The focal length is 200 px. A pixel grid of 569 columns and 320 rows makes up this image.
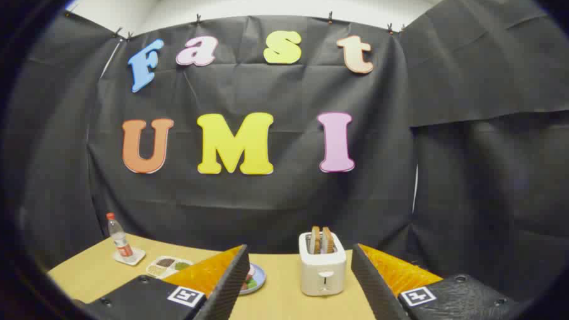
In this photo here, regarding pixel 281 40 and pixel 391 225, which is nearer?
pixel 391 225

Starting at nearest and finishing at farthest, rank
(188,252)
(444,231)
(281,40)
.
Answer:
(444,231)
(188,252)
(281,40)

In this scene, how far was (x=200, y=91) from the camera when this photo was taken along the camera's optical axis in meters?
0.90

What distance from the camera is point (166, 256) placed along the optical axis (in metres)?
0.61

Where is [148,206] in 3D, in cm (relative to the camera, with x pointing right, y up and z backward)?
(-70.6, -27.3, -84.3)

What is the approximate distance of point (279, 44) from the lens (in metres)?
0.93

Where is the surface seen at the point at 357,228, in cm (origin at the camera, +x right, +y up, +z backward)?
(34.1, -38.0, -87.6)

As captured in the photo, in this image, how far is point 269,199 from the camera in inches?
35.01

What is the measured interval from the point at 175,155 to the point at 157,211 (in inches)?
13.39

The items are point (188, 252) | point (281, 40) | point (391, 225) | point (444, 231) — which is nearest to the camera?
point (444, 231)

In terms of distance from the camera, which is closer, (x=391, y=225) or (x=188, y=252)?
(x=188, y=252)

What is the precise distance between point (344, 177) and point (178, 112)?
0.89m

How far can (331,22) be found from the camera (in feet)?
2.99

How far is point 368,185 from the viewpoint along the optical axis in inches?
34.44

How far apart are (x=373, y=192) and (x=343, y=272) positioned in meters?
0.53

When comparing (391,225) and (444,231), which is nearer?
(444,231)

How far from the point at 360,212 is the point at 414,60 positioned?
36.72 inches

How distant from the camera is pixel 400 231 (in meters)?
0.83

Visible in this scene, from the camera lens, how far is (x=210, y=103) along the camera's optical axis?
2.975 ft

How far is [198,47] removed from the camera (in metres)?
0.91

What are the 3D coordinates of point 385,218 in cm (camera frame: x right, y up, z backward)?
(47.0, -32.0, -84.2)

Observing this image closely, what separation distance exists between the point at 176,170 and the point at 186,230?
339mm

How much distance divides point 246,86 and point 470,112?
0.99 m
